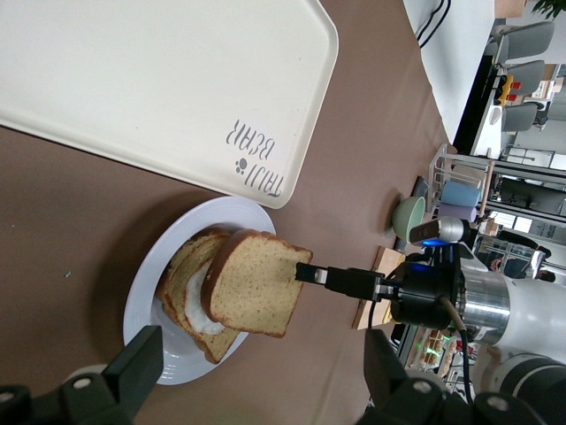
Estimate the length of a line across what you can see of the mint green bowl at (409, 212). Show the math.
True size ≈ 12.0 cm
Opposite edges: (396, 235), (419, 196)
Size in pixels = sqrt((419 - 396)^2 + (235 - 196)^2) = 45 px
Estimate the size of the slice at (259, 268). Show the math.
True size ≈ 10.6 cm
Opposite edges: (236, 328), (272, 235)
Size in pixels = sqrt((272 - 236)^2 + (328 - 235)^2) = 100 px
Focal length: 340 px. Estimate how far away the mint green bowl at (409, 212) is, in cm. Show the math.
Depth = focal length * true size / size in pixels = 340 * 12.0 / 45 = 90.7 cm
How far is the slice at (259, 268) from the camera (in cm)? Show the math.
Depth = focal length * true size / size in pixels = 340 * 10.6 / 100 = 36.0 cm
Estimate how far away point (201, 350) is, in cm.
40.0
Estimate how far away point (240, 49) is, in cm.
36.0
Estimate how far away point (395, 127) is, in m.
0.79
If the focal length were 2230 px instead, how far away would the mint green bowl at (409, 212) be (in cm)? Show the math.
Depth = focal length * true size / size in pixels = 2230 * 12.0 / 45 = 594.7 cm
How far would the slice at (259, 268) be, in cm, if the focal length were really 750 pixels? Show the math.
Depth = focal length * true size / size in pixels = 750 * 10.6 / 100 = 79.5 cm
